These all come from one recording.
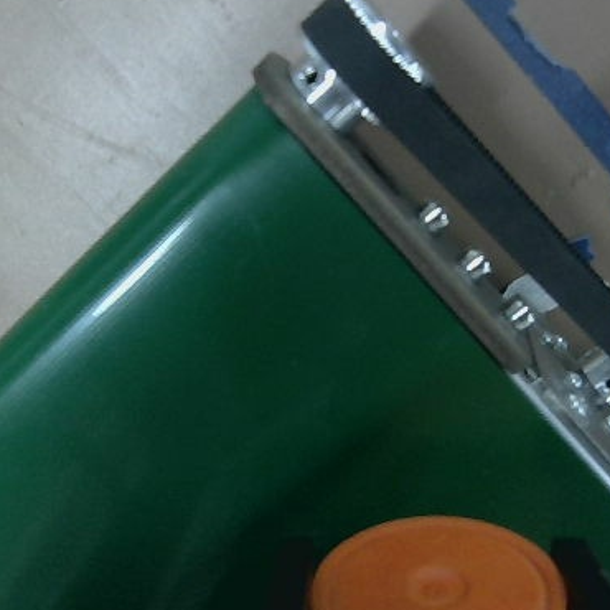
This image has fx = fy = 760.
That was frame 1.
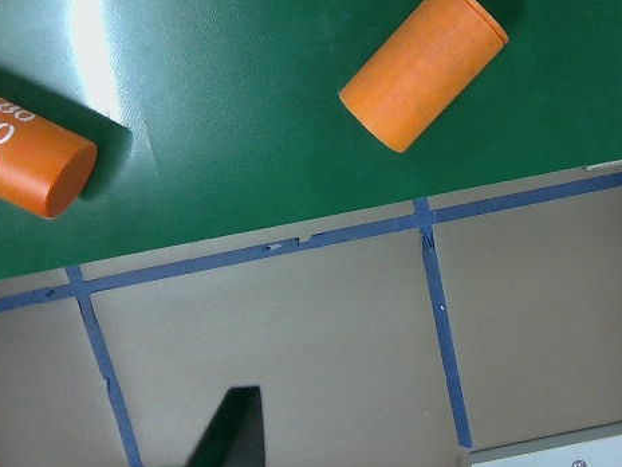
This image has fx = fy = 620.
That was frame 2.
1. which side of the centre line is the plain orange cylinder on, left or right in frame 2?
right
